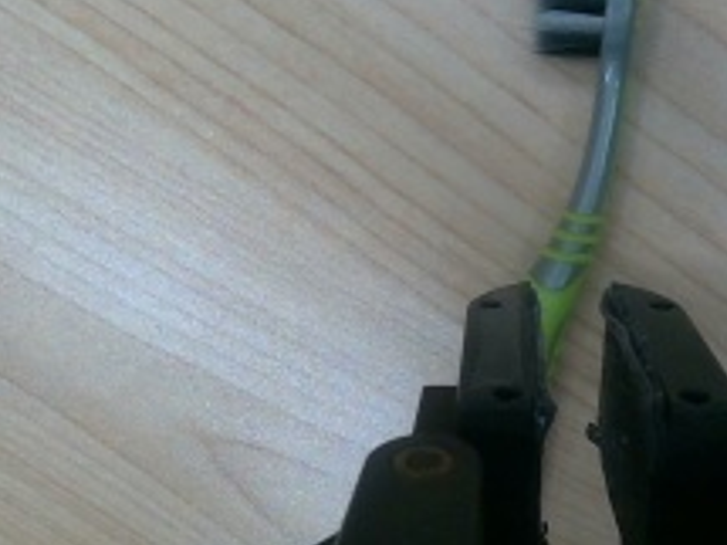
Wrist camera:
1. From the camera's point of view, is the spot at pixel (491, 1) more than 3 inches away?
Yep.
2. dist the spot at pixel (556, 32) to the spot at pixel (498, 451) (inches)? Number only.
3.0
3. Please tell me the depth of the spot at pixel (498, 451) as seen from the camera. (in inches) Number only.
3.0
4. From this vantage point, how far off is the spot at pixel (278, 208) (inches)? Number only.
5.6
